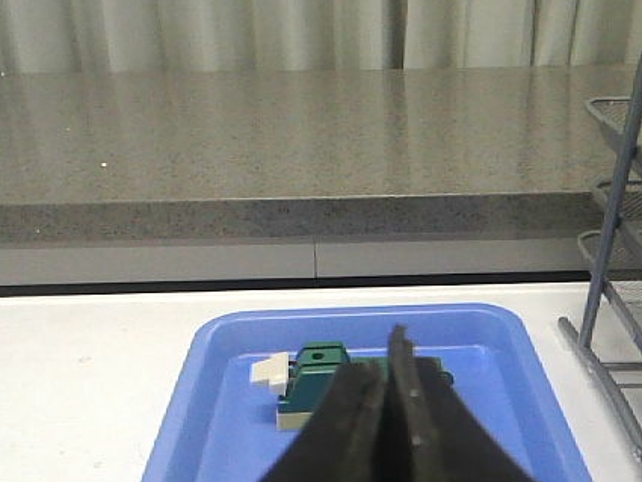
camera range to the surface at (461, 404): 97 mm
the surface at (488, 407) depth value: 532 mm
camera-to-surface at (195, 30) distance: 1273 mm
